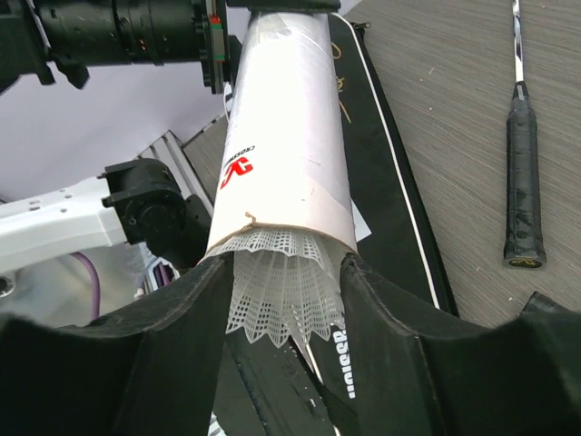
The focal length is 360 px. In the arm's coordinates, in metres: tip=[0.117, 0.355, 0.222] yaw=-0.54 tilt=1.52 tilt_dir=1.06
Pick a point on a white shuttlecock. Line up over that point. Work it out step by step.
White shuttlecock: pixel (283, 295)
Where the gripper would land: (285, 260)
Gap right in the image: about -0.011 m
Gap up in the image: about -0.005 m
Image right, in the arm's axes = (cos(yaw), sin(yaw)) = (cos(-0.54), sin(-0.54)) = (0.858, -0.514)
Image up, in the arm's axes = (-sin(yaw), cos(yaw)) = (0.514, 0.858)
Move = gap right * image right + gap up * image up = -0.011 * (0.858, -0.514) + (-0.005) * (0.514, 0.858) = (-0.012, 0.001) m
Target = tip + move = (0.117, 0.355) + (-0.012, 0.001) = (0.105, 0.356) m
Length of the move = sqrt((-0.012)^2 + 0.001^2) = 0.012 m
Already lined up (within 0.02 m)? 0.012 < 0.02, so yes
